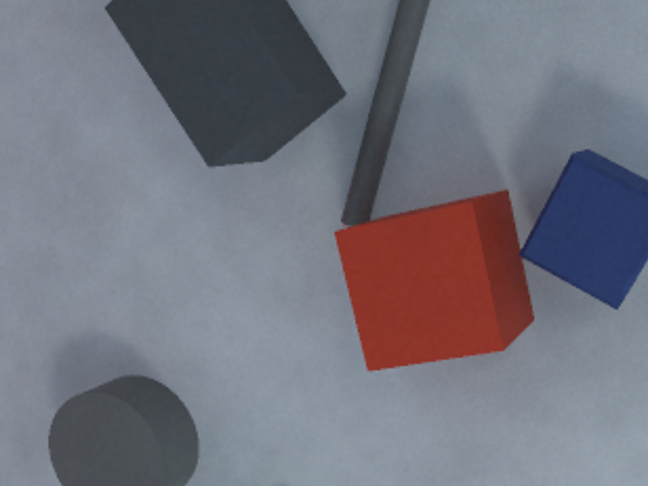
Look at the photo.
what's the real distance the block at (436,282) to the pen at (411,9)
Give it in centimeters. Roughly is fine. Answer in JSON.

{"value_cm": 9}

Checking: how far is the pen at (411,9) from my camera right now (centimeters)? Roughly is fine. Answer in JSON.

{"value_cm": 31}

I want to know how far point (28,438) is from the camera. Give it in centimeters. Roughly is fine. Answer in JSON.

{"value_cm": 42}

From point (613,36), how far is the cube at (600,226) (centimeters)? Roughly is fine. Answer in JSON.

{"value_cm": 6}

What's farther from the viewpoint: point (455,264) or point (468,466)? Answer in JSON.

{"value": "point (468,466)"}

What depth does the camera see the block at (436,282) at (centimeters)? Roughly is fine. Answer in JSON.

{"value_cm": 28}

What's the range from the camera to the cube at (600,226) (centimeters)? Roughly is fine. Answer in JSON.

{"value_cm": 27}

